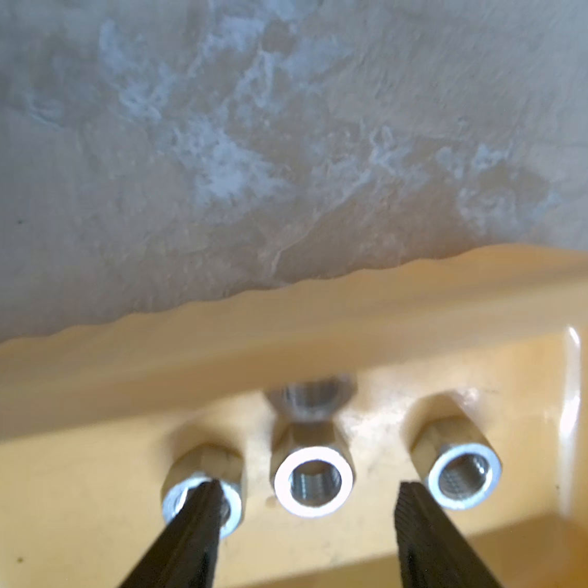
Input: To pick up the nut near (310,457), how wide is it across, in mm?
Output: I'd say 24 mm.
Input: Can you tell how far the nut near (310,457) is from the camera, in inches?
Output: Maybe 4.0 in.
